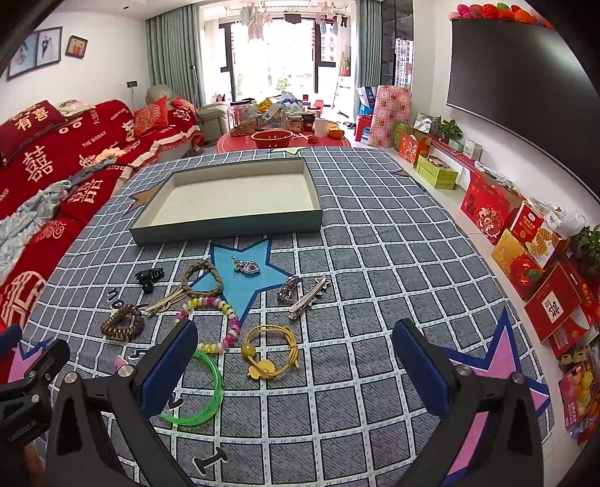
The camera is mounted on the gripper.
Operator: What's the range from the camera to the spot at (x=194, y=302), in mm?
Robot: Depth: 227 millimetres.
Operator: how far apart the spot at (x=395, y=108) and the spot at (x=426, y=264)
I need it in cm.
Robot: Approximately 263.7 centimetres.
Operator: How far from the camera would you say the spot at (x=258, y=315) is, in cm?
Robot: Approximately 22.5 centimetres.
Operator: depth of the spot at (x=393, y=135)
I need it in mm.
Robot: It's roughly 2243 millimetres from the lens.
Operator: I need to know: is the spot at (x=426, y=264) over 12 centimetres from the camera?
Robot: yep
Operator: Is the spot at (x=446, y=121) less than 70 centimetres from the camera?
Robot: nope
